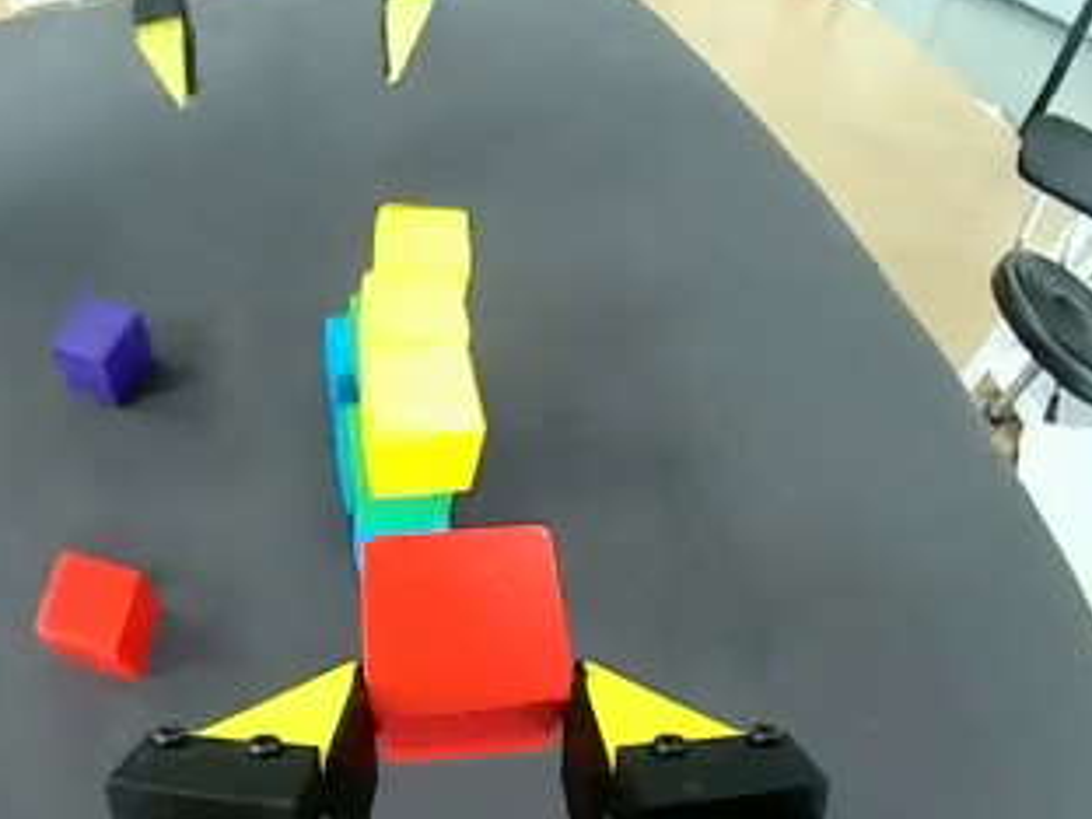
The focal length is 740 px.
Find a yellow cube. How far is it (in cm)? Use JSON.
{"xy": [421, 421], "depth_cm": 19.3}
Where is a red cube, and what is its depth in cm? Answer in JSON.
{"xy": [467, 638], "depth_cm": 10.1}
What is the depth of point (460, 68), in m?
0.497
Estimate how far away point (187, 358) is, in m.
0.306
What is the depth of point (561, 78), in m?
0.508
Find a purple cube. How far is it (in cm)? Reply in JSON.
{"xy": [103, 351], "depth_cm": 26.5}
